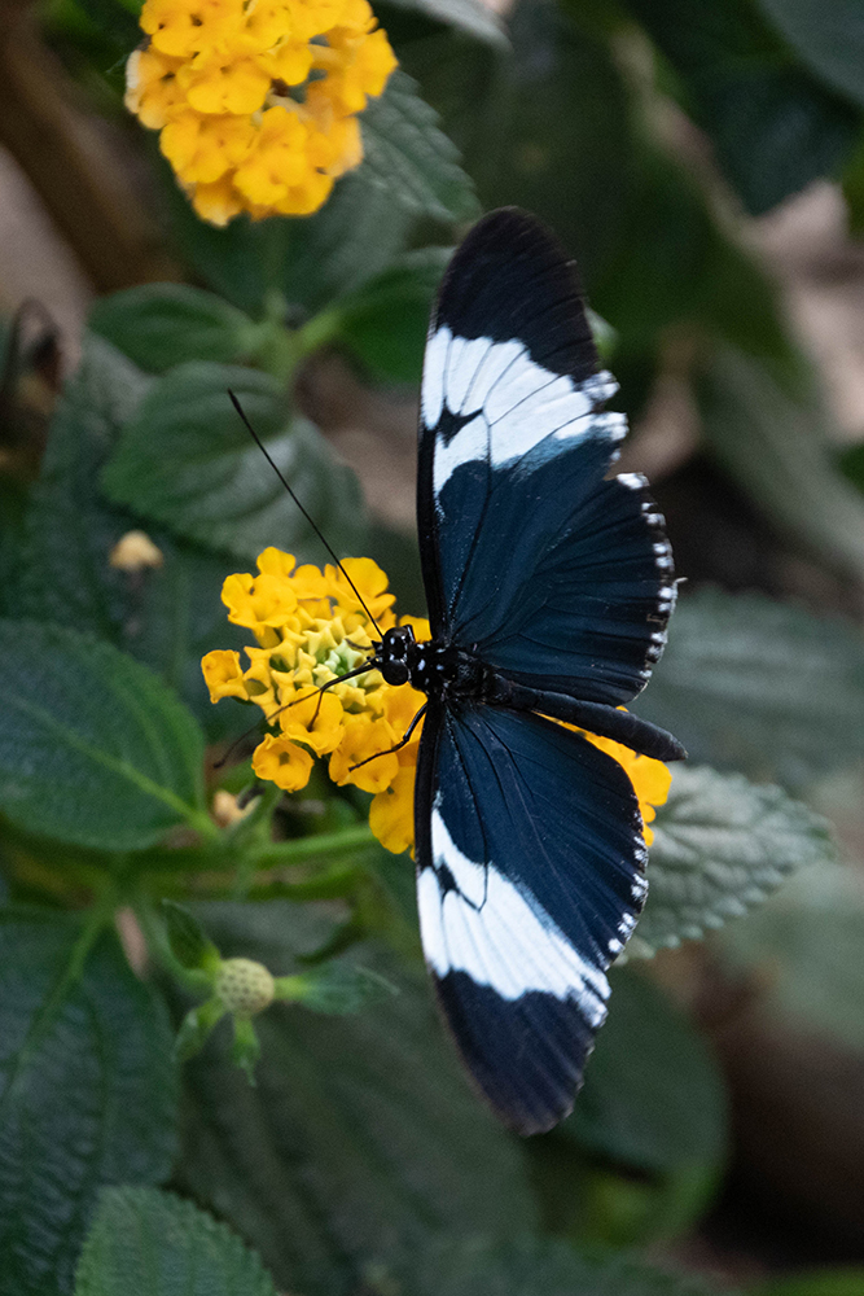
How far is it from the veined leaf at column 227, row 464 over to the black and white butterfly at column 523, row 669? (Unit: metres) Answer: 0.039 m
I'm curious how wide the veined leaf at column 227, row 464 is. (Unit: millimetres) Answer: 17 mm
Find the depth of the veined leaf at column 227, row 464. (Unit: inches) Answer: 7.0 in
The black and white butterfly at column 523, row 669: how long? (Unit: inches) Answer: 3.0 in
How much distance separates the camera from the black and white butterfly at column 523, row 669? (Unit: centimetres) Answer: 15.9 cm
